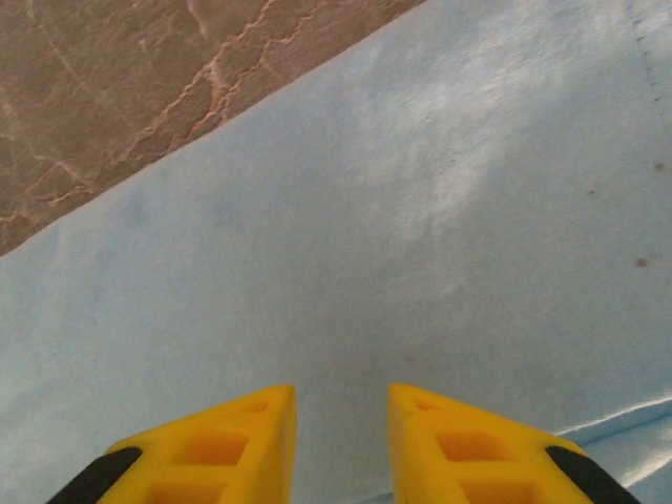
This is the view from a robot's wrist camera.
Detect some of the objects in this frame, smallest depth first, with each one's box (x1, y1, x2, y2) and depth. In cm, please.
light blue cloth: [360, 403, 672, 504], 10.1 cm
light blue cloth: [0, 0, 672, 504], 10.5 cm

